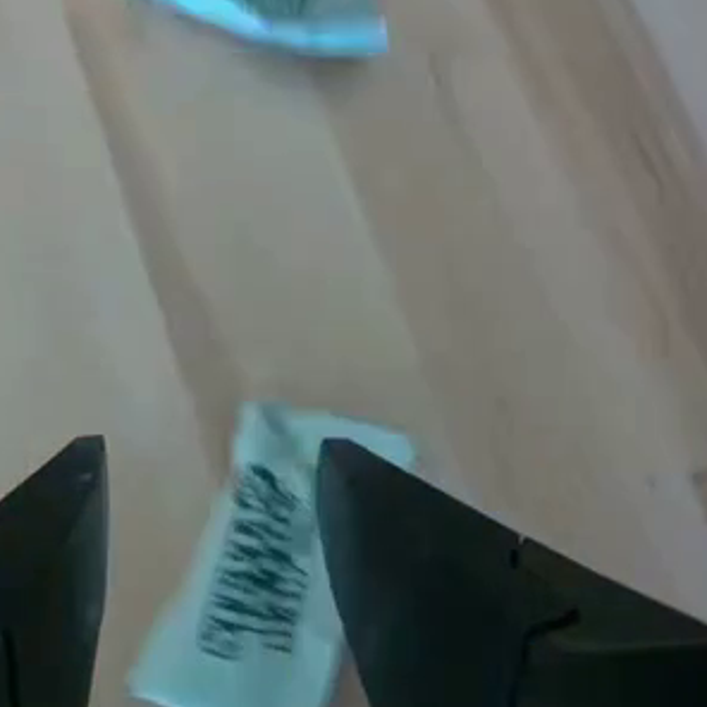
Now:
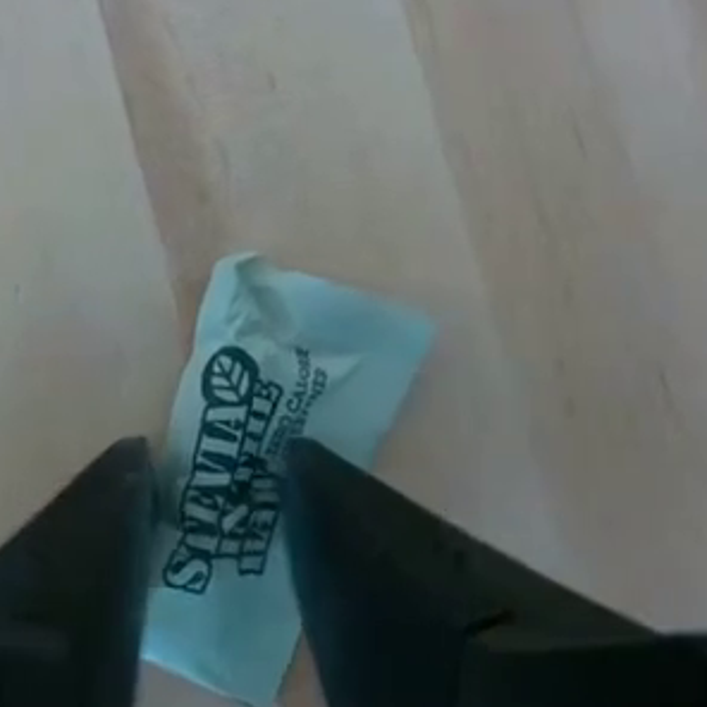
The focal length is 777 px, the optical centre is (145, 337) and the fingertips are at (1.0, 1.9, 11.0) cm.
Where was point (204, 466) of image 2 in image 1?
[233, 555]
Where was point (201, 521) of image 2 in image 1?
[231, 600]
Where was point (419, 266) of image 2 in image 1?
[392, 405]
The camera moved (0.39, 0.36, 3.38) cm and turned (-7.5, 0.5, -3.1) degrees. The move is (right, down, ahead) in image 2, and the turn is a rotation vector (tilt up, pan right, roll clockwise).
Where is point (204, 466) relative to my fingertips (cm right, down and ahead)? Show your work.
Match in image 1: (233, 555)
Lens distortion: small, but the parallax is too slight for a reliable depth
Depth by eye: about 10.0 cm
Right of the camera = (x - centre x) * depth / focal length = (204 - 145) * 10.0 / 777 = 0.8 cm
Down from the camera = (y - centre y) * depth / focal length = (466 - 337) * 10.0 / 777 = 1.7 cm
Offset = (right, down, depth) - fingertips = (0.8, 1.7, 10.0) - (1.0, 1.9, 11.0) = (-0.2, -0.2, -1.0) cm
Between the fingers? yes
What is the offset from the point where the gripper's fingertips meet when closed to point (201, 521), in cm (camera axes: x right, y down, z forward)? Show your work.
Match in image 1: (231, 600)
Lens distortion: small
Without the rotation = (231, 600) rotated by (7.5, -0.5, 3.1) degrees = (210, 495)
Shift in y = 495 - 521 = -26 px
Pixels from centre = 495 - 337 = 158 px
Depth = (focal length * move down - pixels from centre * move ahead) / shift = (777 * 0.36 - 158 * 3.38) / (-26) = (279.72 - 534.04) / (-26) = -254.32 / (-26) = 9.8 cm
Right of the camera = (x - centre x) * depth / focal length = (201 - 145) * 9.8 / 777 = 0.7 cm
Down from the camera = (y - centre y) * depth / focal length = (521 - 337) * 9.8 / 777 = 2.3 cm
Offset = (right, down, depth) - fingertips = (0.7, 2.3, 9.8) - (1.0, 1.9, 11.0) = (-0.3, 0.4, -1.2) cm
Between the fingers? yes
